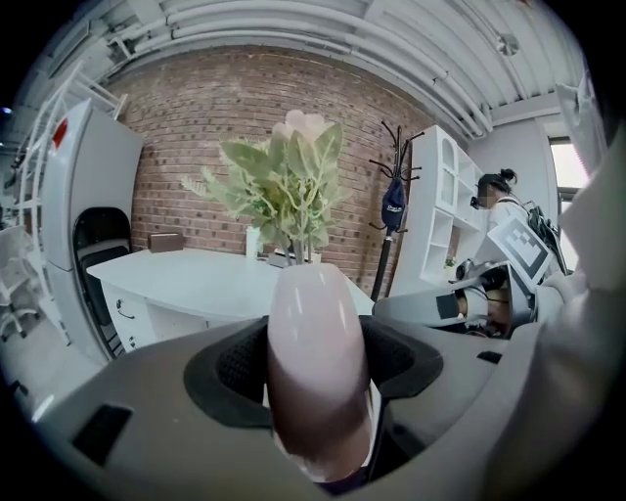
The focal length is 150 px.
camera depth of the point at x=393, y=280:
46 in
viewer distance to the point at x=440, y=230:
39 in
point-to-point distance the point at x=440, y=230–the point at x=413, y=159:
25 in
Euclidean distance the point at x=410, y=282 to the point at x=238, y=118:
68 in
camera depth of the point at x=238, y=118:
30 in
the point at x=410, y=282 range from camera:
40 in
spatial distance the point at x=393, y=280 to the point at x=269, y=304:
44 in
